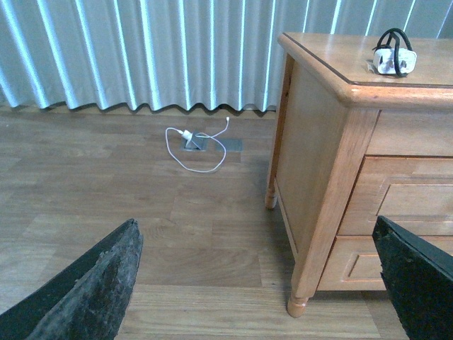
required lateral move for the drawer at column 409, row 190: right
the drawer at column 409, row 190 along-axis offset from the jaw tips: 260 mm
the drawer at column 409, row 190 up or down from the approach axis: down
